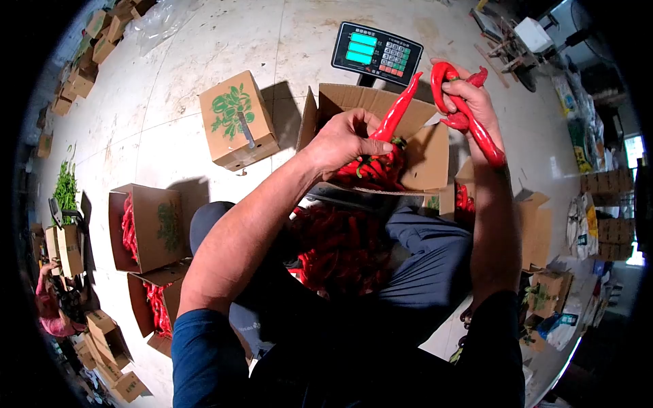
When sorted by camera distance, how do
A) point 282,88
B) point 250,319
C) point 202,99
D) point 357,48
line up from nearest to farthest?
point 250,319
point 357,48
point 202,99
point 282,88

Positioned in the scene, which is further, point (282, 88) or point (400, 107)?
point (282, 88)

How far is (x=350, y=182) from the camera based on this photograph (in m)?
0.567

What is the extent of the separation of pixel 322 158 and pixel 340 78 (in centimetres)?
71.0

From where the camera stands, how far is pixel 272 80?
75.1 centimetres

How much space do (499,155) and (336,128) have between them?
0.753 ft

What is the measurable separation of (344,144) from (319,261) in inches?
19.65

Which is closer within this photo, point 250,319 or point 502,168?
point 502,168

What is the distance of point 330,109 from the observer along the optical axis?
49.5cm

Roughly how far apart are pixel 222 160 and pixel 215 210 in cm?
35.0

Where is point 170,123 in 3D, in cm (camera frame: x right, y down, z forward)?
(-75.8, -38.7, 70.1)

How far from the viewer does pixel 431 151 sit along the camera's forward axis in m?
0.470

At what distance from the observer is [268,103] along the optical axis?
2.476 feet

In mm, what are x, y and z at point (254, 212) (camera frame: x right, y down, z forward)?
(-97, 8, 246)

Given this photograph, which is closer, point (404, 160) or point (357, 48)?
point (357, 48)

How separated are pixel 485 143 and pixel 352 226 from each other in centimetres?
51.4

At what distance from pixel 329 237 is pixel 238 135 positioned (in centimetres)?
44.5

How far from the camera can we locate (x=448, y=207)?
55.9 cm

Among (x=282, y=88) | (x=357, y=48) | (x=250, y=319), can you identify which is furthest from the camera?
(x=282, y=88)

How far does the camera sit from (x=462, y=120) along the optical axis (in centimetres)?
23.1

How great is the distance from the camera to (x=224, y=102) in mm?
575

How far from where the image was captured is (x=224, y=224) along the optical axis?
23.6cm

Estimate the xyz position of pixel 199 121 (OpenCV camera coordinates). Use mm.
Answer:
(-605, -386, 749)
